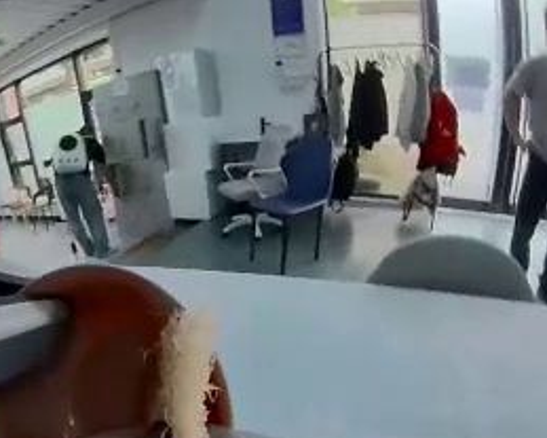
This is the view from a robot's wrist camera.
Prompt: What's farther from the viewpoint: the point at 402,375 or the point at 349,104?
A) the point at 402,375 B) the point at 349,104
Response: B

Prompt: What's farther from the viewpoint: the point at 53,73 or the point at 241,225?
A) the point at 241,225 B) the point at 53,73
Response: B

Prompt: What's farther from the viewpoint: the point at 197,301 or the point at 74,5?
A) the point at 197,301 B) the point at 74,5
Response: B

